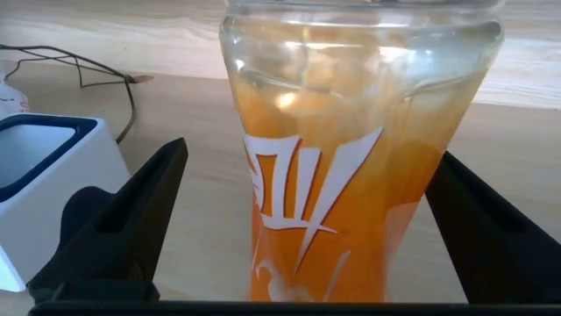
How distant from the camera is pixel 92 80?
0.54 metres

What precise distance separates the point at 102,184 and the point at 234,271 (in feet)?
0.42

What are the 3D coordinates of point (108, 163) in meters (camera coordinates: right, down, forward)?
(-0.142, 0.005, 0.236)

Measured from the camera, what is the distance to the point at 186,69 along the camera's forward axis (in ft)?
1.76

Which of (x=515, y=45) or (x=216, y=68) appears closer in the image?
(x=515, y=45)

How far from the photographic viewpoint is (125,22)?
530 millimetres

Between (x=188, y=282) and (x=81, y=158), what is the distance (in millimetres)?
121

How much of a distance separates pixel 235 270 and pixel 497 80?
15.86 inches

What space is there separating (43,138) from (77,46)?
47.5cm

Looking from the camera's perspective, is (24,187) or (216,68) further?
(216,68)

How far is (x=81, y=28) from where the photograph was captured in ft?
1.85

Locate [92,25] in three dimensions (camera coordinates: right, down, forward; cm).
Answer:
(-36.4, -25.8, 55.3)

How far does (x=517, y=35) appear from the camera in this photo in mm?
347

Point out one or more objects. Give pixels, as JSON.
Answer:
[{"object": "bottle", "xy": [351, 167]}]

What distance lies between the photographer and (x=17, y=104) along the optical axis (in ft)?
1.04

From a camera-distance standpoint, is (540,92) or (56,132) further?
(540,92)

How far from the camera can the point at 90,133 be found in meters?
0.22

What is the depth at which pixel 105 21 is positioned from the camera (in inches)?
21.29
